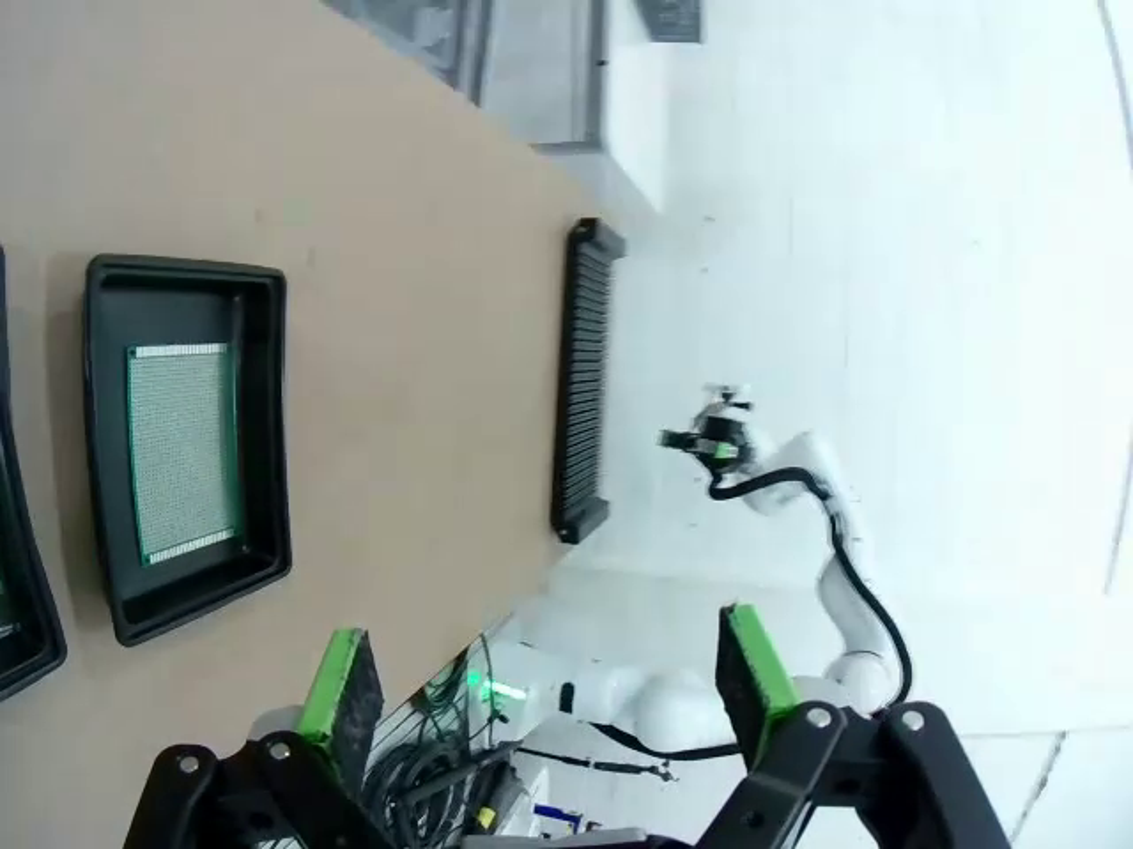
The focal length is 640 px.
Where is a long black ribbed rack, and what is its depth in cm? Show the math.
Pixel: (595, 246)
Edges: (577, 542), (597, 219)
Span in the image = √((597 − 577)² + (542 − 219)²) = 324 px
Real span ≈ 47.4 cm
Distance from the camera = focal length × real span ÷ span in the image = 640 × 47.4 ÷ 324 = 93.6 cm
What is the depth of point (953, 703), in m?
1.75
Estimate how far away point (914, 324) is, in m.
1.82
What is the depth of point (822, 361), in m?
1.92
